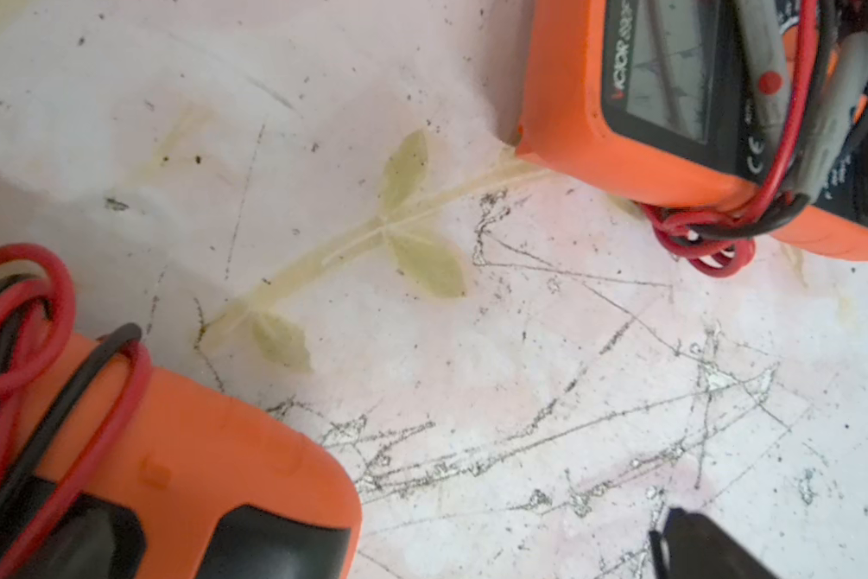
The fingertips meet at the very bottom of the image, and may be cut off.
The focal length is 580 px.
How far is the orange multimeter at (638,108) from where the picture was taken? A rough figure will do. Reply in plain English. 15 cm.
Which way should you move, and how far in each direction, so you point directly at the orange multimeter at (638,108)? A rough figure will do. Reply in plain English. Slide 7 cm to the right and 4 cm up.
